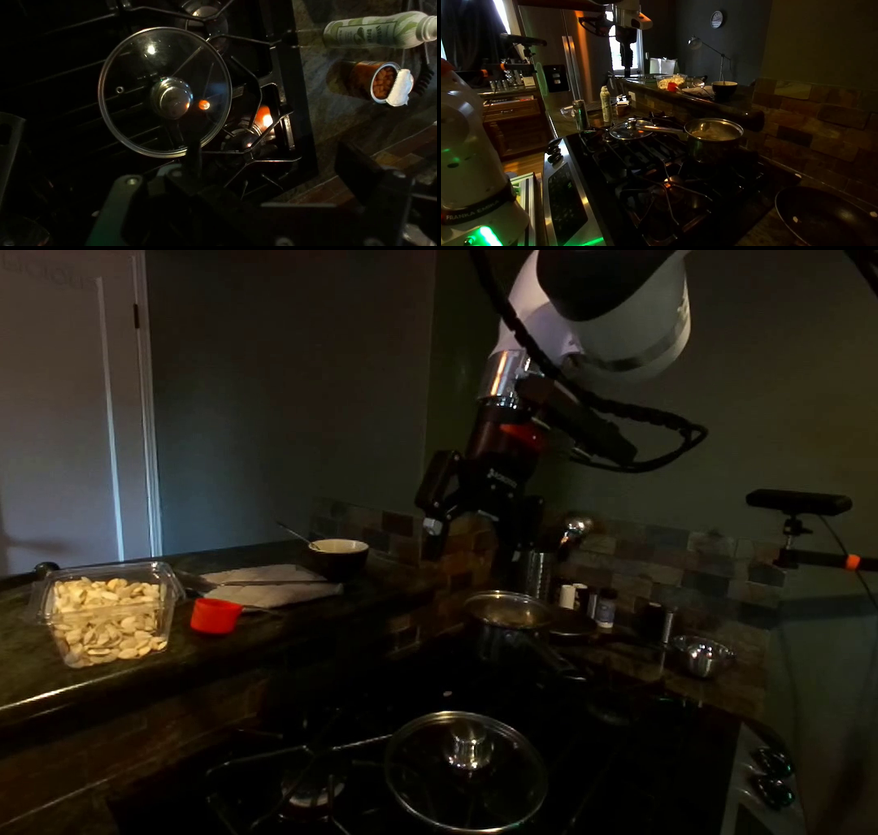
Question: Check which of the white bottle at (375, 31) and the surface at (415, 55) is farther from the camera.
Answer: The surface at (415, 55).

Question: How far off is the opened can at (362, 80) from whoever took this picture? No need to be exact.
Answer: 0.54 m.

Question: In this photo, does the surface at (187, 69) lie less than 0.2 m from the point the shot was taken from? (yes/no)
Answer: No.

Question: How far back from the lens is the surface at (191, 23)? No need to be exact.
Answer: 0.39 m.

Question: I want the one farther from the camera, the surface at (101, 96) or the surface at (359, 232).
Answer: The surface at (101, 96).

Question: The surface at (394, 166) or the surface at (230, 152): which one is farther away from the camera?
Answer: The surface at (394, 166).

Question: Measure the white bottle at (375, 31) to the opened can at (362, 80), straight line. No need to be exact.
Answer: 0.16 m.

